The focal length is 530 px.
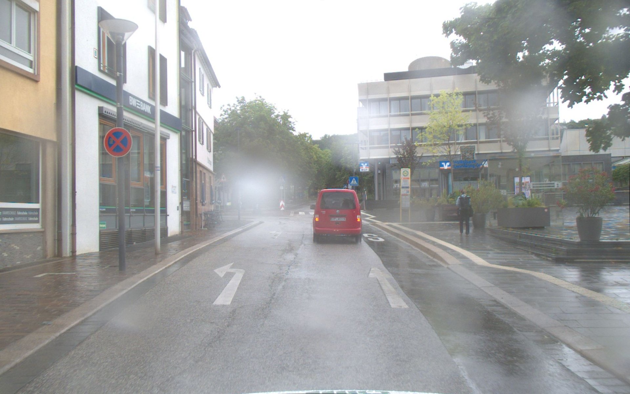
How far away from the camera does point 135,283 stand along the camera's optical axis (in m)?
9.21

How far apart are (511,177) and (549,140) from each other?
3617cm

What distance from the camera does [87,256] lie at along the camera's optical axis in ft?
46.8

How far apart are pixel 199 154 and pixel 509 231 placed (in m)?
16.1

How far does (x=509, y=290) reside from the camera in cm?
899

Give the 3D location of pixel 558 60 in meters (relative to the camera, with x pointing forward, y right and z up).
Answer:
(10.23, 4.61, 2.44)

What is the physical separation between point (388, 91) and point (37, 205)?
53244 mm

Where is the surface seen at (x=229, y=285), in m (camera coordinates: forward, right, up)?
(9.22, -1.58, -1.52)

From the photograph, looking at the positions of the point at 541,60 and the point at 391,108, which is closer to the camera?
the point at 541,60

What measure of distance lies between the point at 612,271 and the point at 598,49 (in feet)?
14.1

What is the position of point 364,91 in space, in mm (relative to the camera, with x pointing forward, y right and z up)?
(63455, 5292, 11681)

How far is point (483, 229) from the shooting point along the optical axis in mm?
21276

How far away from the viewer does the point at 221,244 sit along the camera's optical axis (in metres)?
17.9

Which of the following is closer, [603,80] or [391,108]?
[603,80]

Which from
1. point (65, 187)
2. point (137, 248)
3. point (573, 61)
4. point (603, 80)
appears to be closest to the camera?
point (573, 61)

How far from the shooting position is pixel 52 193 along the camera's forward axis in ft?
43.9

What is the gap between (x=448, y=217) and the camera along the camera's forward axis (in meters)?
30.8

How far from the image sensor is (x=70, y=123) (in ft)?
45.4

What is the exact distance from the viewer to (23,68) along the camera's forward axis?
12.2 m

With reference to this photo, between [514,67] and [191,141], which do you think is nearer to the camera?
[514,67]

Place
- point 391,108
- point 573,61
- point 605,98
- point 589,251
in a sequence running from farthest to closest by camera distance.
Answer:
point 391,108 → point 589,251 → point 605,98 → point 573,61

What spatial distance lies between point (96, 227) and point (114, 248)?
3.23 feet

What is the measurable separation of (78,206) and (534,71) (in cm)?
1154
